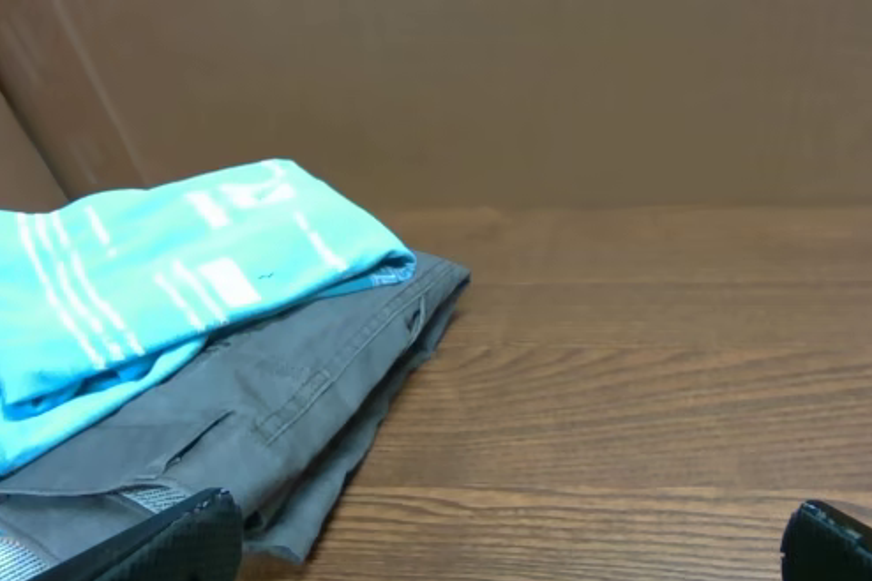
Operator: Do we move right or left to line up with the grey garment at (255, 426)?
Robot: Left.
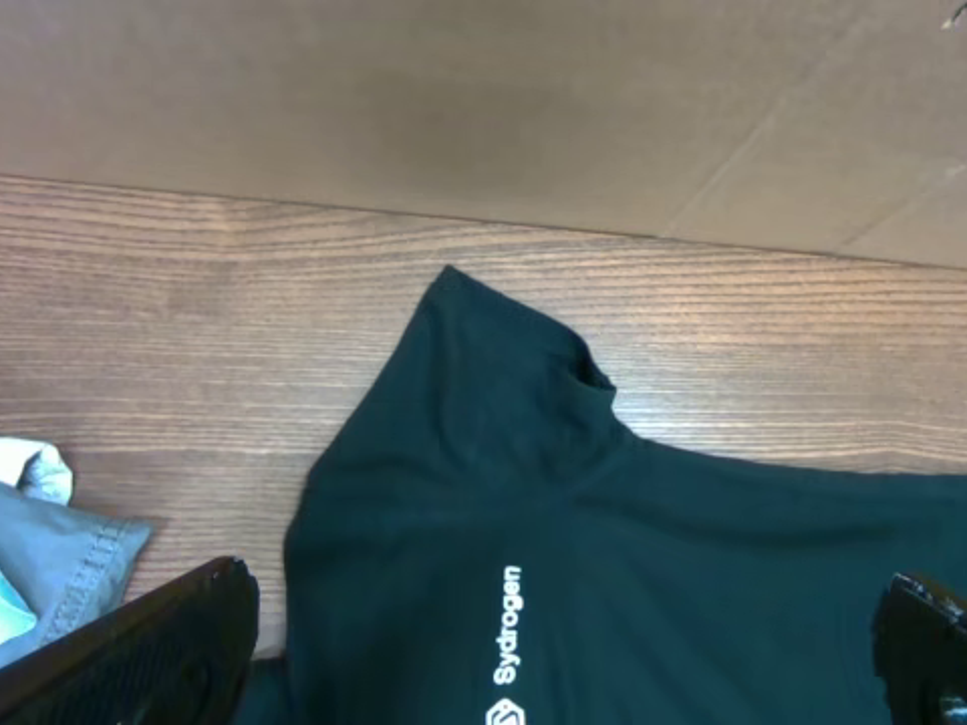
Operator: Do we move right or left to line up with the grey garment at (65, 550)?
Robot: Left.
